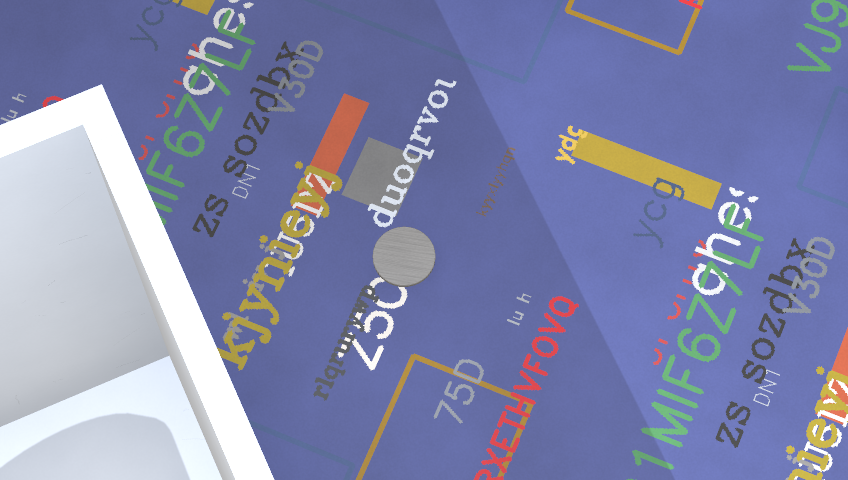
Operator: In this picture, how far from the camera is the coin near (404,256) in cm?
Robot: 83.9
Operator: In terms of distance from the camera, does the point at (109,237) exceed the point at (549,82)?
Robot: no
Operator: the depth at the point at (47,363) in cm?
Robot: 77.8
